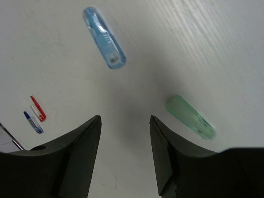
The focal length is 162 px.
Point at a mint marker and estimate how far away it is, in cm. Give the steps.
Pixel: (190, 116)
Opposite edges: (169, 99), (212, 138)
Span in the image = √((212 - 169)² + (138 - 99)²) = 58 px
Actual span ≈ 9.0 cm
Distance = focal length × actual span / span in the image = 162 × 9.0 / 58 = 25.1 cm
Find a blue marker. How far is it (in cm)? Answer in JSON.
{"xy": [104, 38], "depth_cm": 21.5}
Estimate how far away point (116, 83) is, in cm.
24.8
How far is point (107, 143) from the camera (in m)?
0.292
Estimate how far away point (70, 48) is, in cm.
24.2
